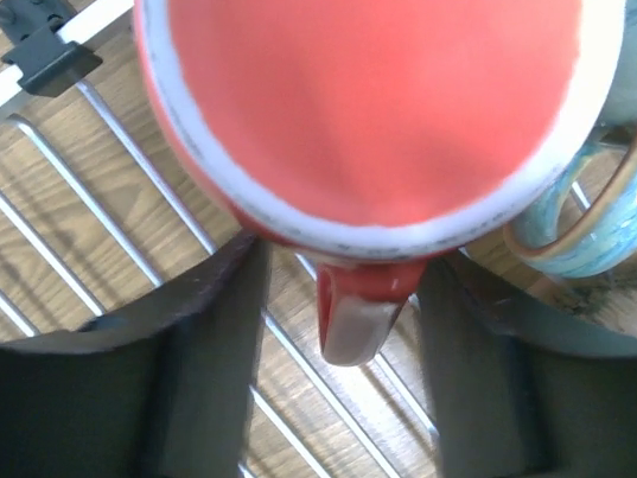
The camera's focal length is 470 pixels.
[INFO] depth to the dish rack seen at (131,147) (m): 0.176
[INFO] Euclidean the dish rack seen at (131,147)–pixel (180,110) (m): 0.111
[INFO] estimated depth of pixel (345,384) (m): 0.201
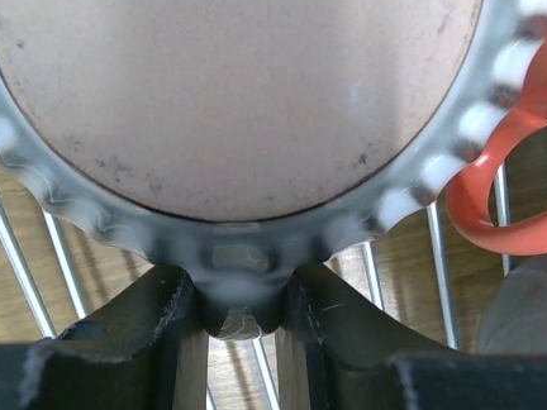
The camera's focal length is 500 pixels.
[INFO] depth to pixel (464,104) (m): 0.091
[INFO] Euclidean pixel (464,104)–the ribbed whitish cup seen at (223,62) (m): 0.043
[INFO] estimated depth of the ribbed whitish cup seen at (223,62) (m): 0.083
